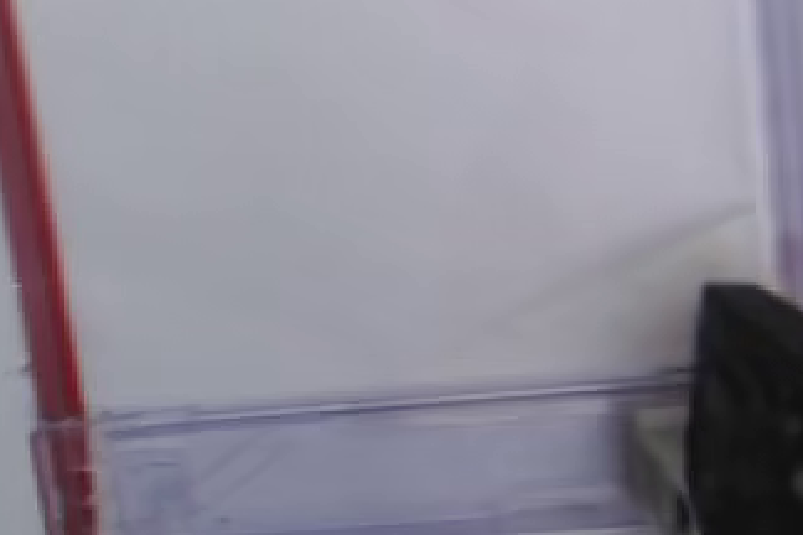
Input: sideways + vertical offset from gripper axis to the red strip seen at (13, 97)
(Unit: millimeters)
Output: 59 left; 27 down
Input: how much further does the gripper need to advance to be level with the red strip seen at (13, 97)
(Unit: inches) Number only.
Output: 5.8
